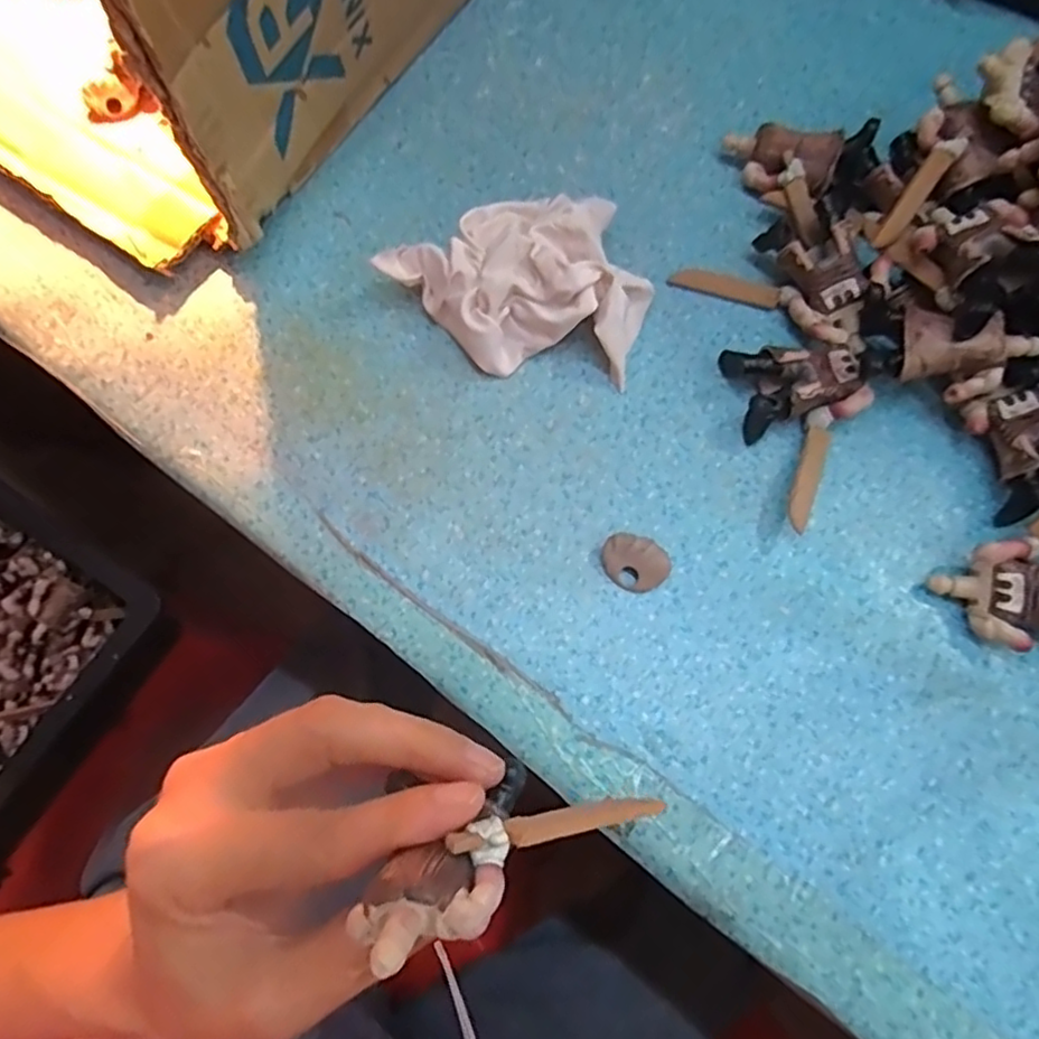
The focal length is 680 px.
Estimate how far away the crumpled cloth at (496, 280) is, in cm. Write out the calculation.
Edges: (372, 262), (653, 290)
Physical span ≈ 11.2 cm
Span in pixels = √((653 - 372)² + (290 - 262)²) = 282 px
Depth = focal length · physical span / span in pixels = 680 · 11.2 / 282 = 27.0 cm
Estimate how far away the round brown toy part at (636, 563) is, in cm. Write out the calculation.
Edges: (600, 562), (671, 562)
Physical span ≈ 2.6 cm
Span in pixels = 671 - 600 = 71 px
Depth = focal length · physical span / span in pixels = 680 · 2.6 / 71 = 24.9 cm
